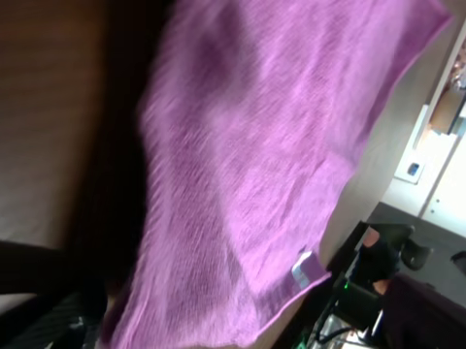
[request] how much up/down does the arm need to go, in the gripper's own frame, to face the purple microfibre cloth at column 281, row 69 straight on
Measure in centimetres.
[reply] up by 5.3 cm
[request] What's the approach distance from the fingertips to the purple microfibre cloth at column 281, row 69, in centimetres?
[reply] 7.0 cm
[request] Would a move to the left bring the gripper in line with the purple microfibre cloth at column 281, row 69? (Y/N)
[reply] N
